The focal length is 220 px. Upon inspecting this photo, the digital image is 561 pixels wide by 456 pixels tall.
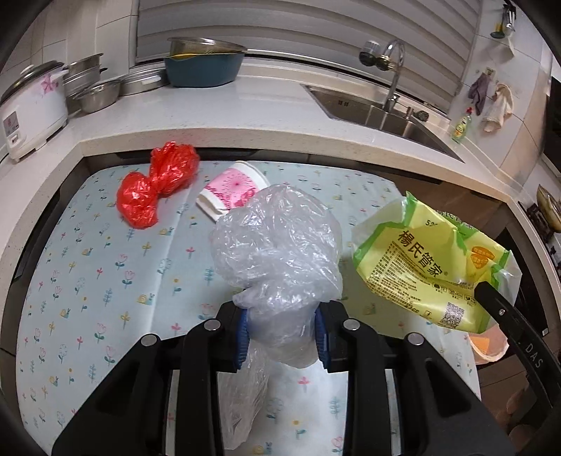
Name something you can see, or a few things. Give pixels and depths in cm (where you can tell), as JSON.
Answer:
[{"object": "crumpled clear bag", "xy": [276, 253]}, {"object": "counter", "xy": [245, 137], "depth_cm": 35.5}, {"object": "red bag", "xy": [157, 185], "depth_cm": 27.6}]

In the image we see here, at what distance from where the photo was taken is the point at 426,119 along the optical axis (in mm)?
808

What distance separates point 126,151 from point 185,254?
280 mm

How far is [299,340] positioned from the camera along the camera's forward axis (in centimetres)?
9.7

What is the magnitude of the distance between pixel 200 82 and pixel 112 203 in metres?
0.46

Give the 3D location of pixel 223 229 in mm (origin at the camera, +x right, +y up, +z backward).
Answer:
(-31, -1, -115)

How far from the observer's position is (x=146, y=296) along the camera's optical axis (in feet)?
0.65

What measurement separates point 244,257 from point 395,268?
0.12m

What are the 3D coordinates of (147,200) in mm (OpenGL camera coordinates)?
(-185, 37, -256)

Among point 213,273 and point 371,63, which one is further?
point 371,63

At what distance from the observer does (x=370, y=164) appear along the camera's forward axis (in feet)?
1.40

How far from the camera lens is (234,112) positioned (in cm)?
39.4

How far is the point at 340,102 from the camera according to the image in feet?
2.49

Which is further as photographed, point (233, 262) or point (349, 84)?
point (349, 84)

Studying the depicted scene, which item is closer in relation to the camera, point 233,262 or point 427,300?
point 233,262

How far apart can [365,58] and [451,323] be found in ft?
2.45

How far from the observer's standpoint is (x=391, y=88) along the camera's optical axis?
0.67m

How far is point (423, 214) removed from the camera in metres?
0.13
